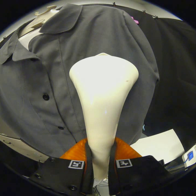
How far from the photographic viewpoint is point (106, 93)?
9.7cm

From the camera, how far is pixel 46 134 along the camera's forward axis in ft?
0.755

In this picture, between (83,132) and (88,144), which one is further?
(83,132)

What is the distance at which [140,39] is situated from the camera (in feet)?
0.417

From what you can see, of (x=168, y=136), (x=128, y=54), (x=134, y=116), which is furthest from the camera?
(x=168, y=136)

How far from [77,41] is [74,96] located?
13.3 centimetres

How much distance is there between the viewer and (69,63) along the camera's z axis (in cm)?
14.9

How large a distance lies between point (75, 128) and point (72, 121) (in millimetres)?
27

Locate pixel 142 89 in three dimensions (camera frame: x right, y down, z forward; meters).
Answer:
(0.096, -0.022, 0.172)

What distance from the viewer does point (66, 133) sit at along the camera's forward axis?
21.9 cm

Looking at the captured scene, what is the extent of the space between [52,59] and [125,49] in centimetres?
14.7

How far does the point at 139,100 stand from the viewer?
0.603ft

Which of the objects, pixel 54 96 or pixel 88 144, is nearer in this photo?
pixel 88 144

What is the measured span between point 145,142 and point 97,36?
896 mm

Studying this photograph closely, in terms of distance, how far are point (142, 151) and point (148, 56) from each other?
78.7 cm

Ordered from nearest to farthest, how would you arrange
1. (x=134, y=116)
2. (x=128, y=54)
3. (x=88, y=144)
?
(x=88, y=144)
(x=128, y=54)
(x=134, y=116)

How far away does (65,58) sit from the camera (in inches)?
5.59

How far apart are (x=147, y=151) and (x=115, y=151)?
2.462 feet

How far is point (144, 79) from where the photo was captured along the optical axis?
16.3cm

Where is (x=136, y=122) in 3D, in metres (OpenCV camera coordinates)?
(0.100, 0.074, 0.207)

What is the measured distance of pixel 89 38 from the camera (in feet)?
0.439

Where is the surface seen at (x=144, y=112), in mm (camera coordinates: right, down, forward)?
(116, 41, 194)
